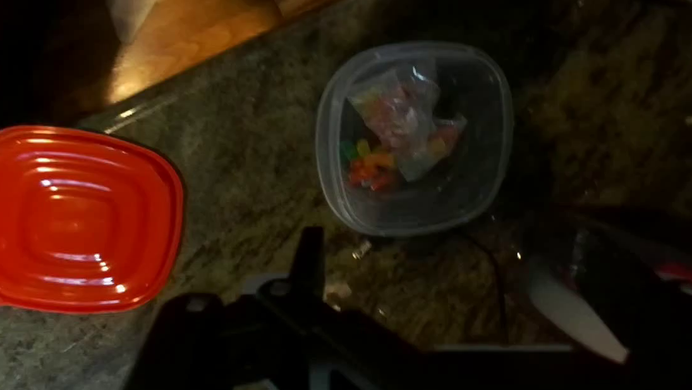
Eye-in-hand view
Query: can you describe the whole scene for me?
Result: it's a dim view of a mottled stone-look countertop with part of a black gripper at the bottom. an open clear container holds some small colourful pieces and clear plastic packets, and a shiny red lid lies to the left. there's a patch of lit wood at the top left and some dark, hard to make out things at the lower right.
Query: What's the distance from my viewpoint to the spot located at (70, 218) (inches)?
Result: 15.3 in
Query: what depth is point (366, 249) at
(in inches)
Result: 19.3 in
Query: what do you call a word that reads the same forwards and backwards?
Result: it's called a palindrome, like "level".
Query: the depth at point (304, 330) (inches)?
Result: 3.8 in
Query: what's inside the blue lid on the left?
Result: the lid is red, and it looks empty
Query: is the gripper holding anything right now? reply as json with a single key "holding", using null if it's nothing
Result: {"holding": null}
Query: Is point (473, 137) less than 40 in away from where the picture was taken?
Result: yes
